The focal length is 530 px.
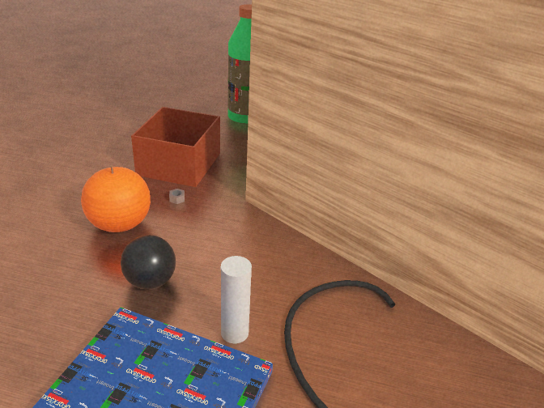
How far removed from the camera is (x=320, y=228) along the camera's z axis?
621 mm

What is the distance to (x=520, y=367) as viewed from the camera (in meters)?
0.499

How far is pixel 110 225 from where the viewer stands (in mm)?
595

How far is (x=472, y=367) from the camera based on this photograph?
19.55 inches

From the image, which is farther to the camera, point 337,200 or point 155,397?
point 337,200

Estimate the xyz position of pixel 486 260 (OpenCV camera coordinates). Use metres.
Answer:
(0.196, 0.051, 0.487)

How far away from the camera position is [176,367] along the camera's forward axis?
46.0 cm

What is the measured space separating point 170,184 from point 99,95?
0.329 meters

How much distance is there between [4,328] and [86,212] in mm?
154

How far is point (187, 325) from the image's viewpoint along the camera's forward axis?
1.693 feet

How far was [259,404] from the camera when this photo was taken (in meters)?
0.450

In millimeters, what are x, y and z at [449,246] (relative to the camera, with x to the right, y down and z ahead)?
(170, 41, 508)

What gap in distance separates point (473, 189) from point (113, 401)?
356mm

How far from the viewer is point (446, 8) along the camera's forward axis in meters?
0.419

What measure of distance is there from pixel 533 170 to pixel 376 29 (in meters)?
0.178
